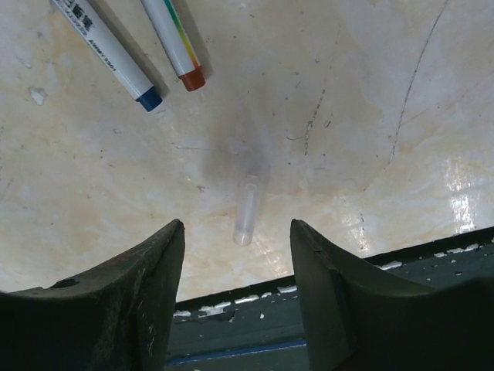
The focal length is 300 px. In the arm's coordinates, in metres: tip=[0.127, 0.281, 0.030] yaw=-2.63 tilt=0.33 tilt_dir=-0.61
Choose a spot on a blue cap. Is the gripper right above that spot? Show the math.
Blue cap: pixel (150, 100)
Where the gripper would land: (246, 201)
Error right in the image ~ -0.041 m
Error up in the image ~ 0.058 m
Image right, in the arm's axes = (cos(yaw), sin(yaw)) = (cos(-2.63), sin(-2.63)) = (-0.872, -0.490)
Image up, in the arm's axes = (-sin(yaw), cos(yaw)) = (0.490, -0.872)
Move = error right * image right + error up * image up = -0.041 * (-0.872, -0.490) + 0.058 * (0.490, -0.872) = (0.064, -0.030) m
New position = tip + move = (0.127, 0.281) + (0.064, -0.030) = (0.191, 0.251) m
Distance to move = sqrt(0.064**2 + (-0.030)**2) = 0.071 m
Lined up (within 0.02 m)? 0.071 >= 0.02, so no
